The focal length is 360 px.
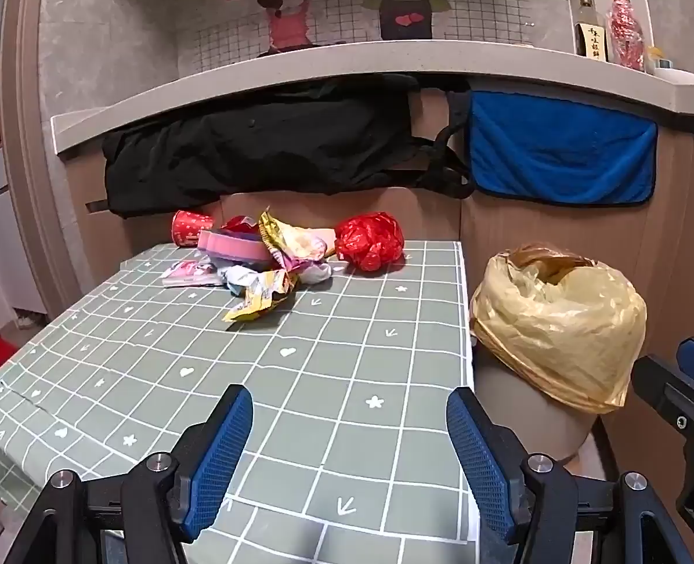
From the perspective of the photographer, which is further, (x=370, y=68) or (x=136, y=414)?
(x=370, y=68)

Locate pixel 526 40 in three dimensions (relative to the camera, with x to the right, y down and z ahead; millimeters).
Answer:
(547, -748, 808)

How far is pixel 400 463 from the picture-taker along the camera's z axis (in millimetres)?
224

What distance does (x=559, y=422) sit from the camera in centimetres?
40.1

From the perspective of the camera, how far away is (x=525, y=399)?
16.09 inches

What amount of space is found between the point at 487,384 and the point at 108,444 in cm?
45.7

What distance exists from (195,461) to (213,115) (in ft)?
2.077

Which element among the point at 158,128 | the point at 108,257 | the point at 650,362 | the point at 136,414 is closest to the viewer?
the point at 650,362

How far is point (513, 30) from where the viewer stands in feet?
2.638

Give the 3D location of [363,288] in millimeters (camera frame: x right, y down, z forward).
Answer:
(21, 8, 460)

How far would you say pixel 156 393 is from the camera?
11.68 inches

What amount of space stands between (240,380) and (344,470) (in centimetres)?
13.8

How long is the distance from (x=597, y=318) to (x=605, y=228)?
27.0cm

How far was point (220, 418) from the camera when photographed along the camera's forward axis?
3.51 inches

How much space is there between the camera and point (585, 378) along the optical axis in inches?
14.04

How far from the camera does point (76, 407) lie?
27.1 cm

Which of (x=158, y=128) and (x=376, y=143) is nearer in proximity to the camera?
(x=376, y=143)

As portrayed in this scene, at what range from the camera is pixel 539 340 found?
368mm

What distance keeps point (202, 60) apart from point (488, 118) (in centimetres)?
109.7

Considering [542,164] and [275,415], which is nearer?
[275,415]

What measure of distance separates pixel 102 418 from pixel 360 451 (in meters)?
0.242

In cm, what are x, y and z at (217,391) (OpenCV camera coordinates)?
(-11.8, 9.9, 29.9)

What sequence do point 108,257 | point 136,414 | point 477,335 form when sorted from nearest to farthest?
point 136,414 → point 477,335 → point 108,257
